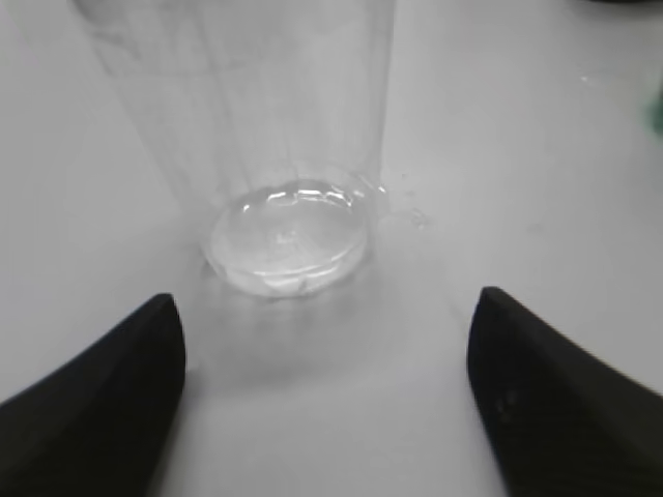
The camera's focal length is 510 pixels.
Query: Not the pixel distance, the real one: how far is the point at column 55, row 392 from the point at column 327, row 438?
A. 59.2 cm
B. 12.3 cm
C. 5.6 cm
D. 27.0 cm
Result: C
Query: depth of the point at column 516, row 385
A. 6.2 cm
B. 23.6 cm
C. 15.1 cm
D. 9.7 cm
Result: D
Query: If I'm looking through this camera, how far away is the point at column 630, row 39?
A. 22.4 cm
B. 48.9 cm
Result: A
